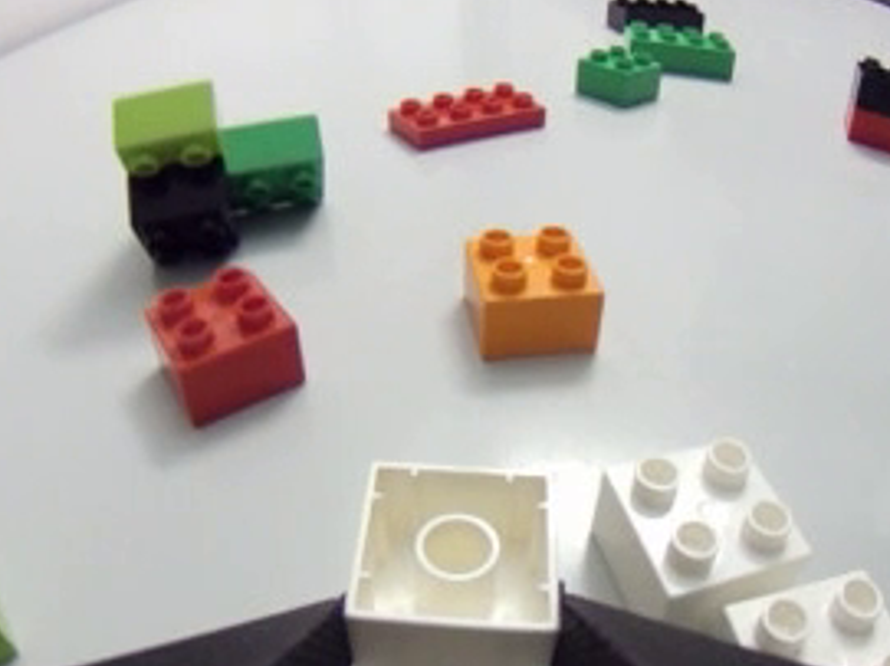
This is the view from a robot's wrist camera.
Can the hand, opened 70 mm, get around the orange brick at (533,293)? Yes.
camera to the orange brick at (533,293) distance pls About 184 mm.
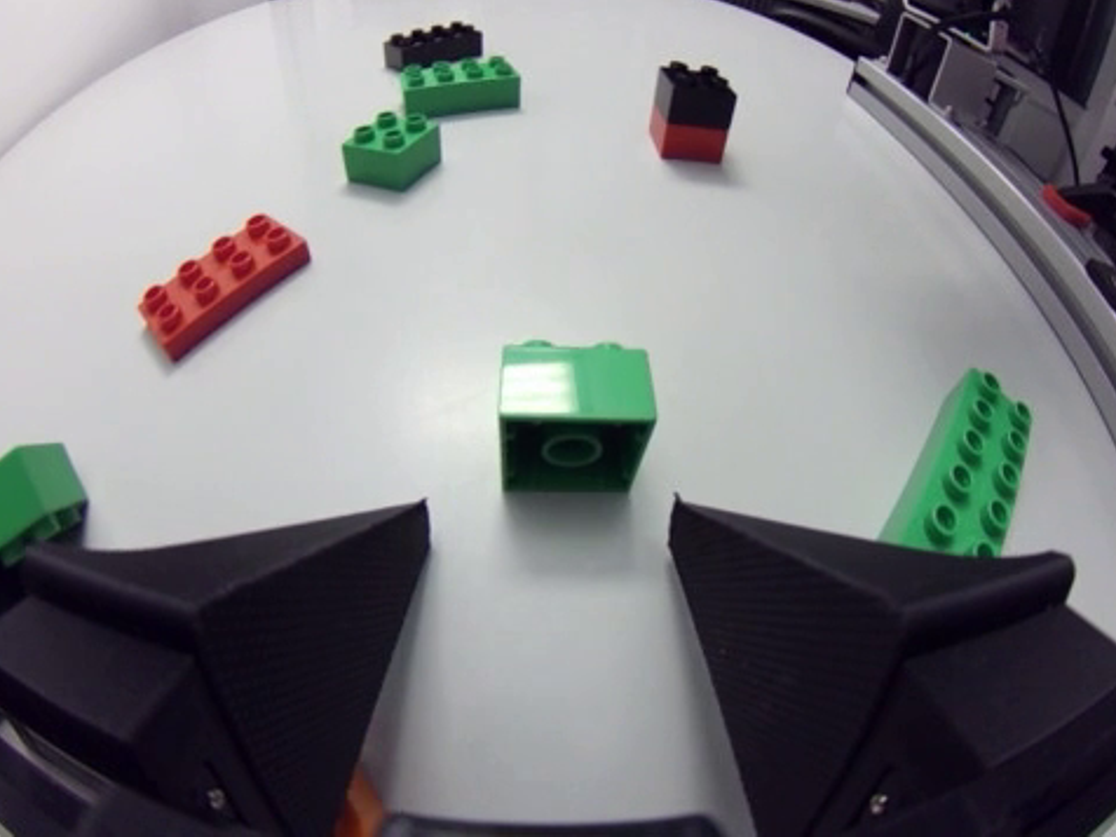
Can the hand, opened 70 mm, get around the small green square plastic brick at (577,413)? Yes.
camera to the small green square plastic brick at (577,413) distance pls About 104 mm.
